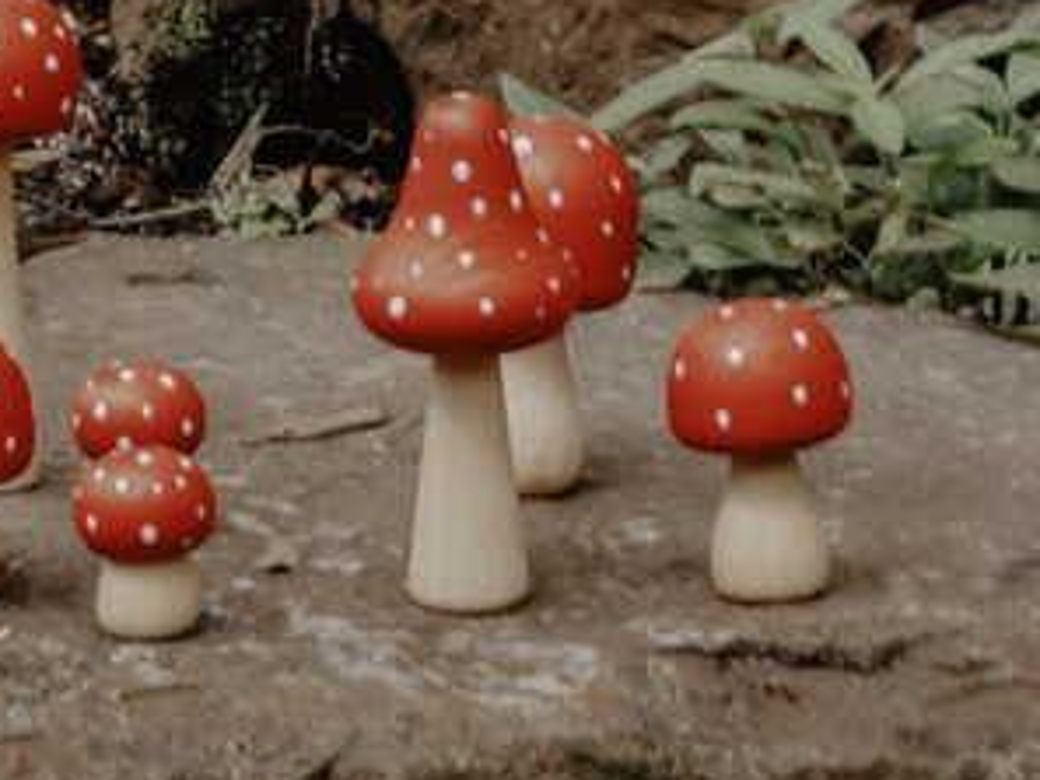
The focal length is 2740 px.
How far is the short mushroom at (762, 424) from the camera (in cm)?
289.1
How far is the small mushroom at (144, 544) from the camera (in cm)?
280.3
